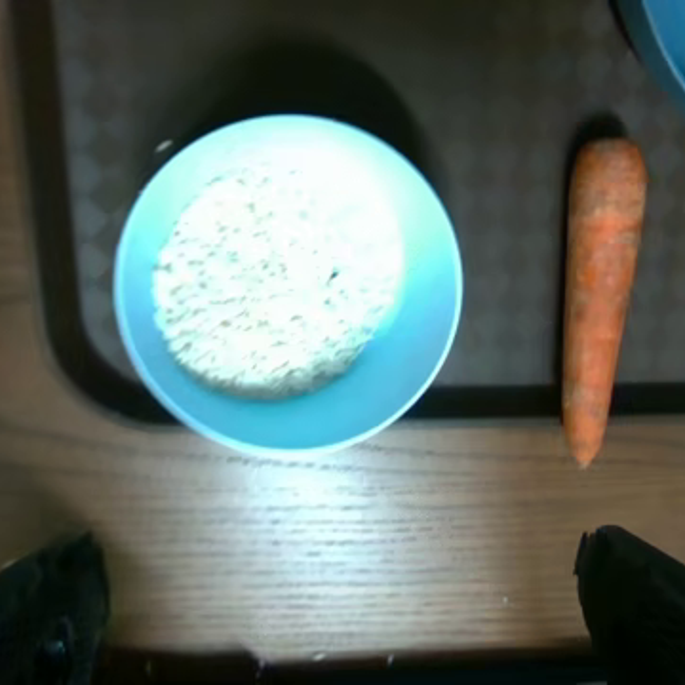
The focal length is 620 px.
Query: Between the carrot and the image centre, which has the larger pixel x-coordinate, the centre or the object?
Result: The object.
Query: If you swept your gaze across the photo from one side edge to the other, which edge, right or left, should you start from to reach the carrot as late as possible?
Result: Left.
